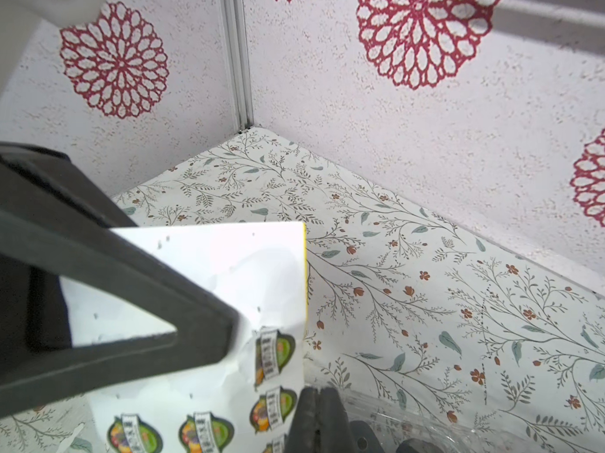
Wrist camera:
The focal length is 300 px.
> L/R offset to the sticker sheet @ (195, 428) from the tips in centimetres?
4.2 cm left.
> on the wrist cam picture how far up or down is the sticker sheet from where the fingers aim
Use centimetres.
0.8 cm down.
